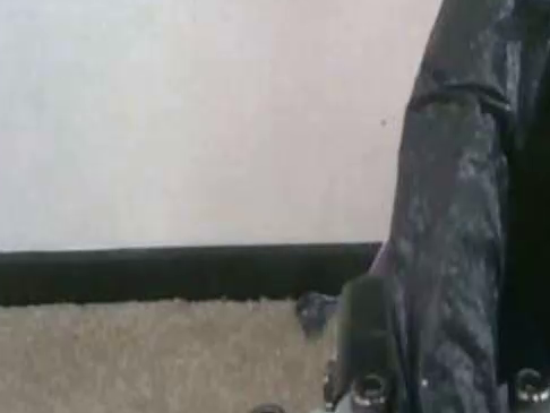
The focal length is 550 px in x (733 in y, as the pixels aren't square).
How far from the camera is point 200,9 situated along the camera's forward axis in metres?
0.45

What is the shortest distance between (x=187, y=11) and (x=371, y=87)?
15.8 cm

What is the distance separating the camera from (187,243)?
0.59 meters

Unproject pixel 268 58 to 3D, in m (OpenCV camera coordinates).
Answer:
(-0.003, -0.093, 0.472)

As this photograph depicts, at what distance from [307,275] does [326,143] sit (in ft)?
0.41

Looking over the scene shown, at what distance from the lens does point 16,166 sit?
550mm

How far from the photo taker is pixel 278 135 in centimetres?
51.2

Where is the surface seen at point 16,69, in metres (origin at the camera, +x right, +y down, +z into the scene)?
(-0.206, -0.084, 0.495)

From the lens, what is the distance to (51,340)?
0.60 m

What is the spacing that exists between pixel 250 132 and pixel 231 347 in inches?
6.69

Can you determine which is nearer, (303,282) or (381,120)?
(381,120)

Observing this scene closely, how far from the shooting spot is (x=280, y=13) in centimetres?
45.0

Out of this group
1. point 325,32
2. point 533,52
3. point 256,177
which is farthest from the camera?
point 256,177

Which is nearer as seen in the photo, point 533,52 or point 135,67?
point 533,52

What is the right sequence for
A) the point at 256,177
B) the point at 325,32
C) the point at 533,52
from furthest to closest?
the point at 256,177 > the point at 325,32 > the point at 533,52

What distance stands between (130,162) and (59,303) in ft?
0.54

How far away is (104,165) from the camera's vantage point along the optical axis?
54.4cm

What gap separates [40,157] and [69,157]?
26 mm

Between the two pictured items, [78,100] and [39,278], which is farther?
[39,278]

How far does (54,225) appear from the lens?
58.7 cm

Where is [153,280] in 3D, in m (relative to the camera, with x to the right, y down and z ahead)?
(-0.122, 0.058, 0.604)

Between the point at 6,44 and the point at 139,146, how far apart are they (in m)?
0.12

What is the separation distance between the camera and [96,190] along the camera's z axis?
0.56 metres
